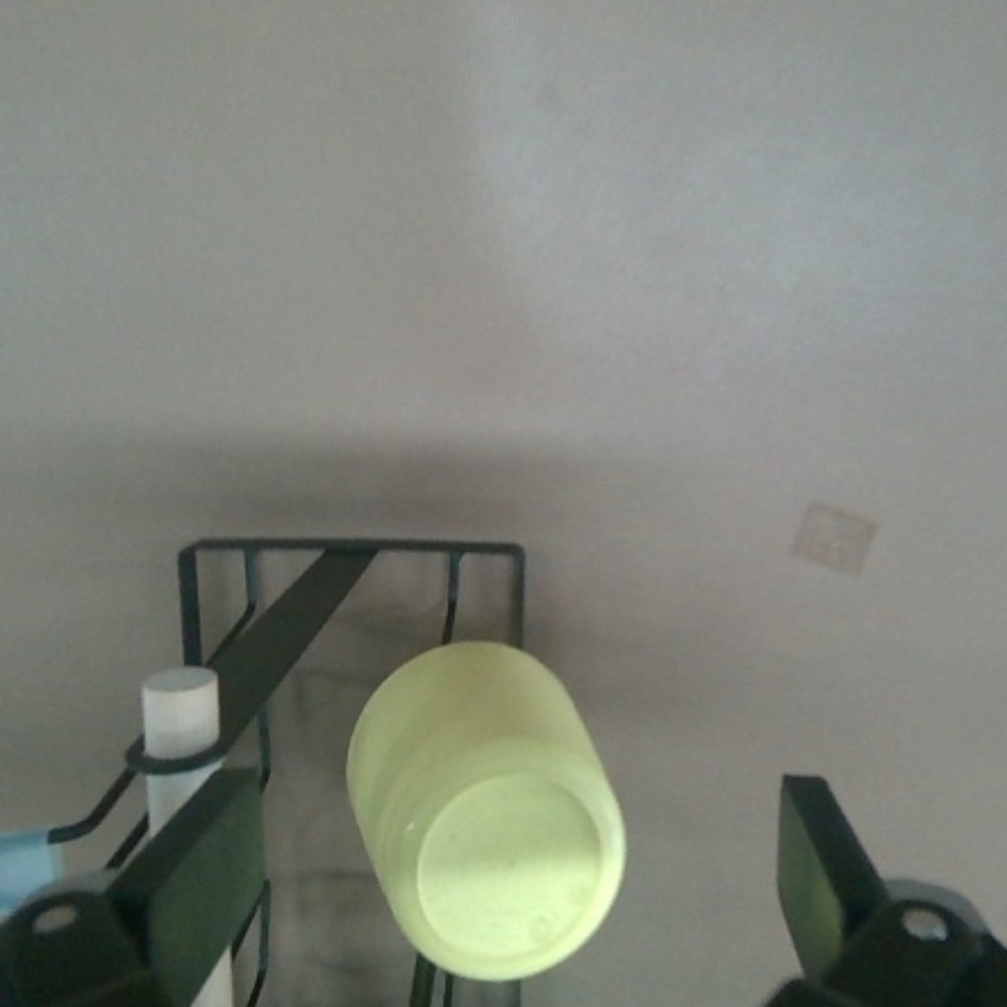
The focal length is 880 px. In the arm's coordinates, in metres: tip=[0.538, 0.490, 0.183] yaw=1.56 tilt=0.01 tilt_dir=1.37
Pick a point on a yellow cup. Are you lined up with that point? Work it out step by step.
Yellow cup: pixel (494, 803)
Going straight down, the gripper lands at: (549, 572)
Error right in the image ≈ -0.011 m
Error up in the image ≈ -0.020 m
Image right, in the arm's axes = (cos(yaw), sin(yaw)) = (cos(1.56), sin(1.56)) = (0.011, 1.000)
Image up, in the arm's axes = (-sin(yaw), cos(yaw)) = (-1.000, 0.011)
Move = error right × image right + error up × image up = -0.011 × (0.011, 1.000) + (-0.020) × (-1.000, 0.011) = (0.020, -0.011) m
Goal = tip + move = (0.538, 0.490) + (0.020, -0.011) = (0.558, 0.479) m
Distance to move = √(0.020² + (-0.011)²) = 0.023 m
Lined up (within 0.02 m)? 0.023 ≥ 0.02, so no
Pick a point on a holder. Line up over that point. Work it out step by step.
Holder: pixel (344, 573)
Going straight down, the gripper lands at: (549, 572)
Error right in the image ≈ -0.070 m
Error up in the image ≈ 0.010 m
Image right, in the arm's axes = (cos(yaw), sin(yaw)) = (cos(1.56), sin(1.56)) = (0.011, 1.000)
Image up, in the arm's axes = (-sin(yaw), cos(yaw)) = (-1.000, 0.011)
Move = error right × image right + error up × image up = -0.070 × (0.011, 1.000) + 0.010 × (-1.000, 0.011) = (-0.011, -0.070) m
Goal = tip + move = (0.538, 0.490) + (-0.011, -0.070) = (0.527, 0.420) m
Distance to move = √((-0.011)² + (-0.070)²) = 0.071 m
Lined up already (within 0.02 m)? 0.071 ≥ 0.02, so no
